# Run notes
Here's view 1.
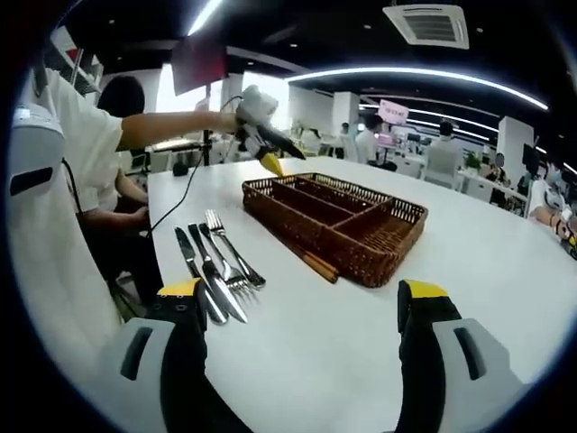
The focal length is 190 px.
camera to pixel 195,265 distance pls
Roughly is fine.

22 cm

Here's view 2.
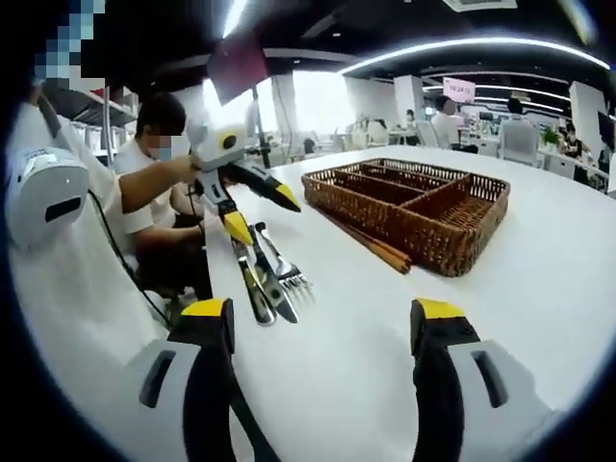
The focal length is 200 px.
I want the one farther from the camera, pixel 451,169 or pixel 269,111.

Pixel 269,111

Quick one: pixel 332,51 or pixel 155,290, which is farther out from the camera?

Pixel 332,51

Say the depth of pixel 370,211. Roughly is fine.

25 cm

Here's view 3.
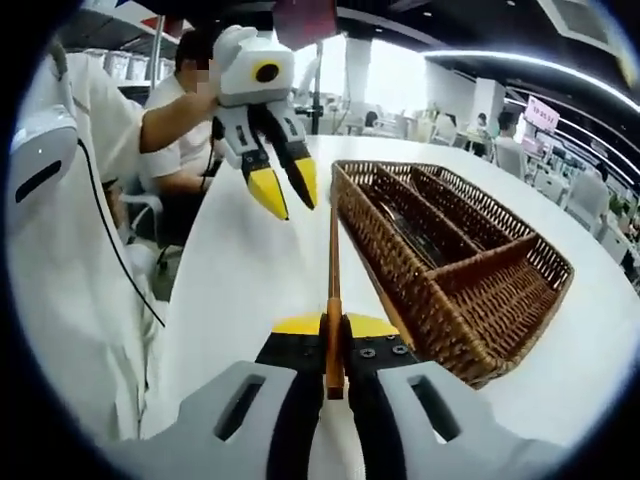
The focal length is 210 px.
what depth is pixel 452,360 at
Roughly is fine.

10 cm

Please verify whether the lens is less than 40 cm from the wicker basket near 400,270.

Yes

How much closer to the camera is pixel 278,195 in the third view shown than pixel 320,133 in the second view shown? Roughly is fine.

377 cm

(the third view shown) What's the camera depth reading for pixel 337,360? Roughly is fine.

10 cm

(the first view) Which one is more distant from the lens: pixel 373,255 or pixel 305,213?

Pixel 305,213

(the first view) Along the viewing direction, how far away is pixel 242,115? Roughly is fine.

35 cm

